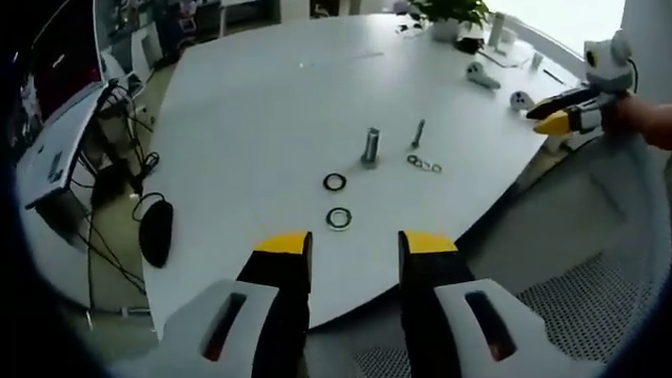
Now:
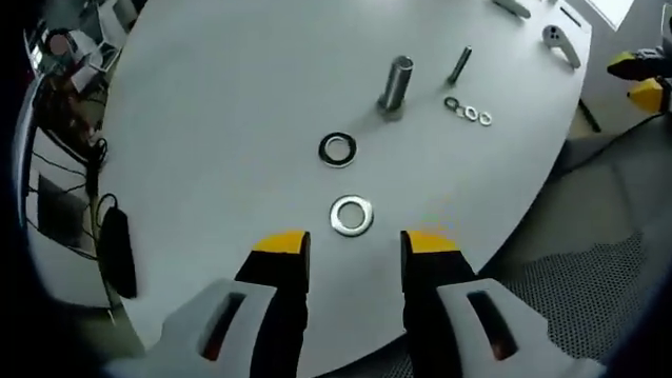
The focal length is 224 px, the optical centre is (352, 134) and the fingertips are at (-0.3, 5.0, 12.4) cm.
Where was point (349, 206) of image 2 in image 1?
[339, 214]
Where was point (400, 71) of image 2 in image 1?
[372, 137]
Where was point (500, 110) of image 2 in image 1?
[452, 162]
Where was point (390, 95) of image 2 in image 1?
[368, 152]
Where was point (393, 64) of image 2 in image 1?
[368, 132]
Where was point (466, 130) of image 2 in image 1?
[422, 176]
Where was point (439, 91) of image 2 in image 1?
[406, 150]
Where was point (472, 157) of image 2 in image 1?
[424, 192]
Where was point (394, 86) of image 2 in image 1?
[370, 146]
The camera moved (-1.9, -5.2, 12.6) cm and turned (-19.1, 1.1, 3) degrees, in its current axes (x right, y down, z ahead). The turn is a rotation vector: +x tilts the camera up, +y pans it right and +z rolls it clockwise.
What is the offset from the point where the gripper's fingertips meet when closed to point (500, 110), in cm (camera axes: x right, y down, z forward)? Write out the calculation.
Match in image 1: (452, 162)
Lens distortion: too large to triangulate
Estimated depth ≈ 24.4 cm
Right of the camera ≈ 19.4 cm
Down from the camera ≈ -3.2 cm
From the fingertips = (right, down, depth) − fingertips = (19.4, -3.2, 24.4) − (-0.3, 5.0, 12.4) = (19.7, -8.2, 12.0) cm
Is that point where the fingertips would close? no
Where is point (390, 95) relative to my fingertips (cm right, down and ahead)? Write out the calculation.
Match in image 1: (368, 152)
Lens distortion: small
Without the rotation = (368, 152) rotated by (19.1, -1.1, -3) degrees = (363, 75)
Parallax in x = 363 − 390 = -27 px
Pixels from centre = 363 − 352 = 11 px
Depth = (focal length × move right − pixels from centre × move ahead) ÷ parallax = (224 × (-1.9) − 11 × 12.6) ÷ (-27) = (-425.6 − 138.6) ÷ (-27) = -564.2 ÷ (-27) = 20.9 cm
Right of the camera = (x − centre x) × depth ÷ focal length = (390 − 352) × 20.9 ÷ 224 = 3.5 cm
Down from the camera = (y − centre y) × depth ÷ focal length = (95 − 134) × 20.9 ÷ 224 = -3.6 cm
From the fingertips = (right, down, depth) − fingertips = (3.5, -3.6, 20.9) − (-0.3, 5.0, 12.4) = (3.8, -8.6, 8.5) cm
Is that point where the fingertips would close? no
